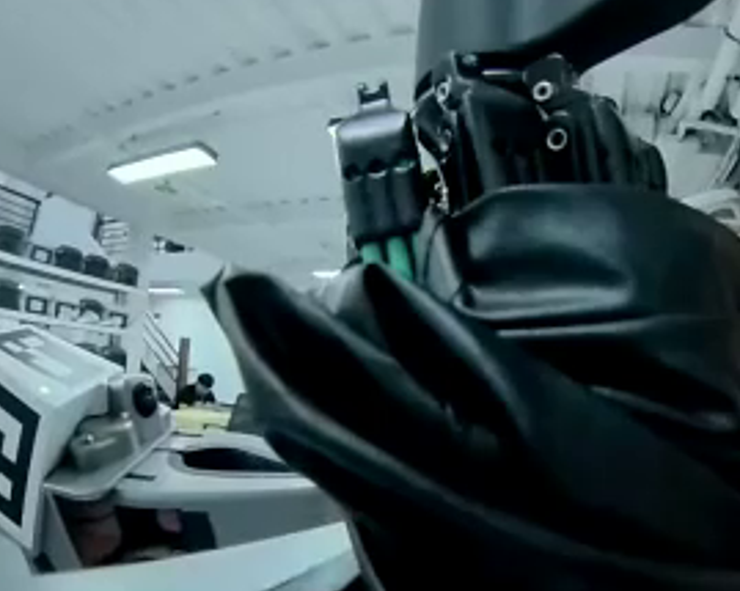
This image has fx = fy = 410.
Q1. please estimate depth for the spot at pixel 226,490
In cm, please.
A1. 18

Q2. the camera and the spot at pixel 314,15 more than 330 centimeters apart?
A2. Nope

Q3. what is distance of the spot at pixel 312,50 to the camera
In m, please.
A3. 2.28

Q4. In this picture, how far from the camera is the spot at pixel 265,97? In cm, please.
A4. 244

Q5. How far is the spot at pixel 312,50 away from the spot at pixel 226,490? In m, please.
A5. 2.54

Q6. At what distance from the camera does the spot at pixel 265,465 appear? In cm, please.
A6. 23

